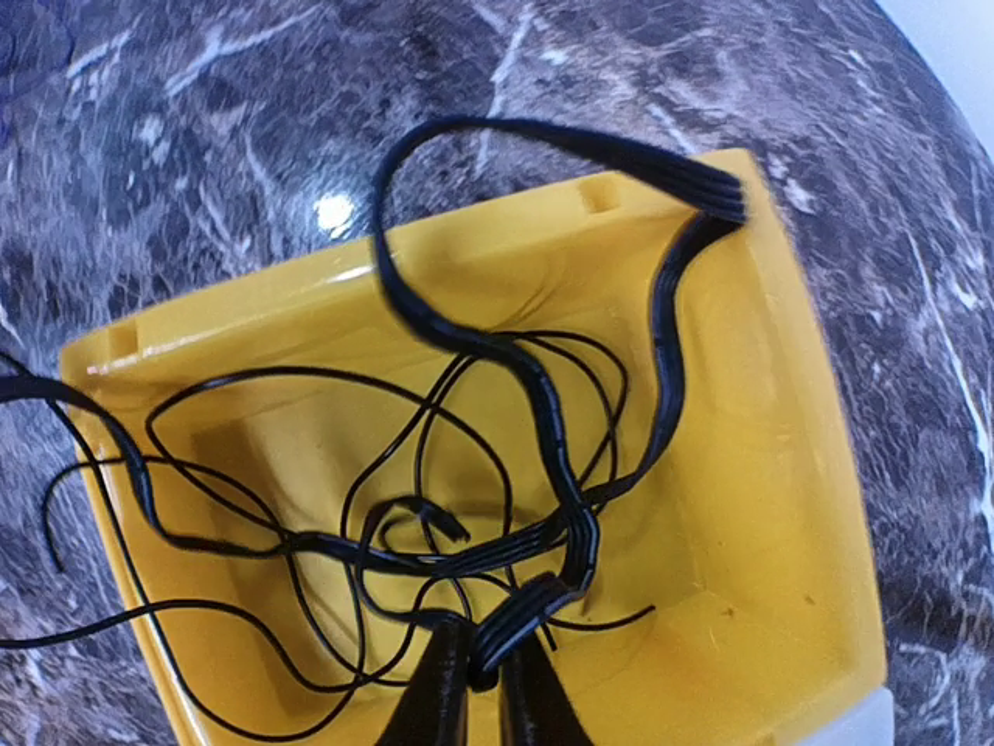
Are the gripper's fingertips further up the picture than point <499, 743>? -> yep
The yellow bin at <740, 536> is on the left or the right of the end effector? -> right
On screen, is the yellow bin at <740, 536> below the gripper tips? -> nope
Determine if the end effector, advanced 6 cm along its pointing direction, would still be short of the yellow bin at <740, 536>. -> nope
